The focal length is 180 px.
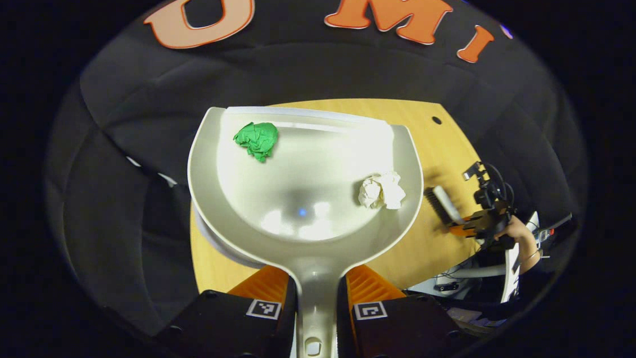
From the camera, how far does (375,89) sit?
0.565m

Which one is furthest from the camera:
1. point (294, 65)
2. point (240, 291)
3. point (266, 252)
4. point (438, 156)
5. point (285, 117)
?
point (438, 156)

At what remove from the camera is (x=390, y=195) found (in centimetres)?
15.1

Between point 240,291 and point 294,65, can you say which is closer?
point 240,291

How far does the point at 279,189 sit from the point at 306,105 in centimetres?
56.9

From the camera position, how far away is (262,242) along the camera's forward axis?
4.79 inches

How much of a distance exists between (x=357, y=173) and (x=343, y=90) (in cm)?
52.8

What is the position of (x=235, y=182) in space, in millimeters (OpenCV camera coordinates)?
(-71, 3, 144)

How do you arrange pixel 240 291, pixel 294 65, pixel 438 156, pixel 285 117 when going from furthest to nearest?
pixel 438 156 > pixel 294 65 > pixel 285 117 > pixel 240 291

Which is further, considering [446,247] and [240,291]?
[446,247]

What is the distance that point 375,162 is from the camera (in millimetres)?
173

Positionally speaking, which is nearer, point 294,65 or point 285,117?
point 285,117

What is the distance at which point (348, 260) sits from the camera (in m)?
0.112

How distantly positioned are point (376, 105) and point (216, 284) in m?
0.900

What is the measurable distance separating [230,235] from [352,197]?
10.9 centimetres

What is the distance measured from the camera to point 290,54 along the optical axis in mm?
376

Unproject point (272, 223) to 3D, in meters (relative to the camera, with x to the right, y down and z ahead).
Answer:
(-0.037, 0.041, 0.141)

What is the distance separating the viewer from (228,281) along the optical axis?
37.4 centimetres

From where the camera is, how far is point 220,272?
383 millimetres

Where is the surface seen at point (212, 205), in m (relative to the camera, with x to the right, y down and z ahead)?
(-0.075, 0.021, 0.112)

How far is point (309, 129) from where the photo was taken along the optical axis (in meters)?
0.166

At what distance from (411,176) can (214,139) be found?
18.3 centimetres

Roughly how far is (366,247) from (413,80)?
0.671m
